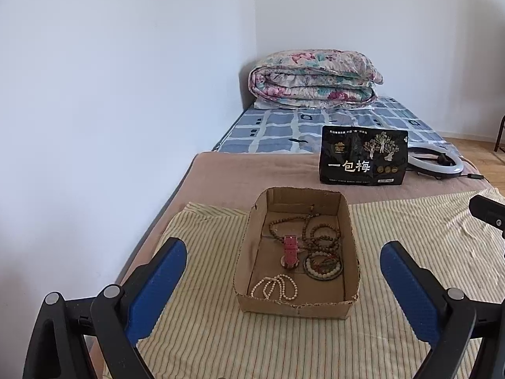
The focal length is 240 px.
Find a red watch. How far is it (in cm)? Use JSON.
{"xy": [291, 252], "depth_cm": 36.7}
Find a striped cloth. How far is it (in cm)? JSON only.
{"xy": [319, 358], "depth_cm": 25.5}
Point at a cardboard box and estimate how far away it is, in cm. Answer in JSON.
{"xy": [248, 303], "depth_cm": 29.4}
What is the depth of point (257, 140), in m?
0.931
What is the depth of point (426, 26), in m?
1.362
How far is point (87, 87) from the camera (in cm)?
28.5
